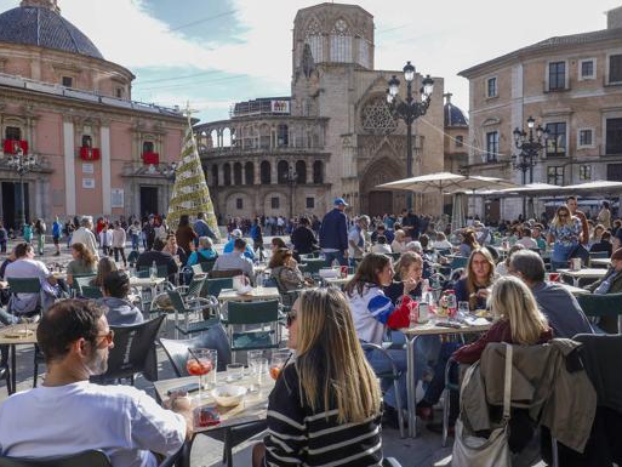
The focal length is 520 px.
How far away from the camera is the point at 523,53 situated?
31782mm

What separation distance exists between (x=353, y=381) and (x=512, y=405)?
139cm

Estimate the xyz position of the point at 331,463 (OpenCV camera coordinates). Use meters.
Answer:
(0.08, 0.92, 2.06)

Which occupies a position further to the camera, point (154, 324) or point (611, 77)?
point (611, 77)

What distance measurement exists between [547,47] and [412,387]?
32.4 metres

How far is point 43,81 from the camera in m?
33.7

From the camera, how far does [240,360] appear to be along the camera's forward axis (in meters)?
6.32

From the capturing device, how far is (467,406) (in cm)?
299

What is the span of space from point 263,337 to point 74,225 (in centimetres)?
2633

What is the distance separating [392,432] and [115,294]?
264 centimetres

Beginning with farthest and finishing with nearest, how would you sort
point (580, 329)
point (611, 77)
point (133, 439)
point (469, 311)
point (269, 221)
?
point (269, 221) > point (611, 77) > point (469, 311) > point (580, 329) > point (133, 439)

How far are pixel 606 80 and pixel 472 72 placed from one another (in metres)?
8.89

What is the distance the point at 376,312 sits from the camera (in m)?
4.19

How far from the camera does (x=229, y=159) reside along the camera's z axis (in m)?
43.5

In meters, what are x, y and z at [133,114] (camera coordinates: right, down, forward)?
(-12.06, -8.10, 35.27)

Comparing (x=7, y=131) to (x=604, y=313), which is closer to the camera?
(x=604, y=313)

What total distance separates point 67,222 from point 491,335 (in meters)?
32.8

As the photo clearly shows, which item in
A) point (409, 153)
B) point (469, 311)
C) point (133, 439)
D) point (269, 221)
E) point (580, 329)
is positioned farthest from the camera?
point (269, 221)

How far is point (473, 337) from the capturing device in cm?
498

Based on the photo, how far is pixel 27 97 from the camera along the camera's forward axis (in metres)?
30.4

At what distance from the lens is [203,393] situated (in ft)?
9.70

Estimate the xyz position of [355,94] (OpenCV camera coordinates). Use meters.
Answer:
(3.63, -11.29, 41.79)

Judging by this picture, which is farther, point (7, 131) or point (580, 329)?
point (7, 131)
